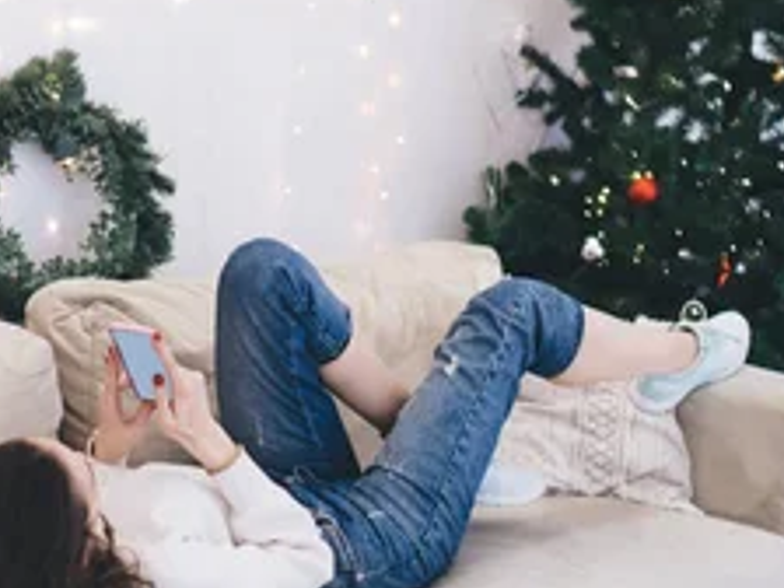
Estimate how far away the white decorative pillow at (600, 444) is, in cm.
284.0
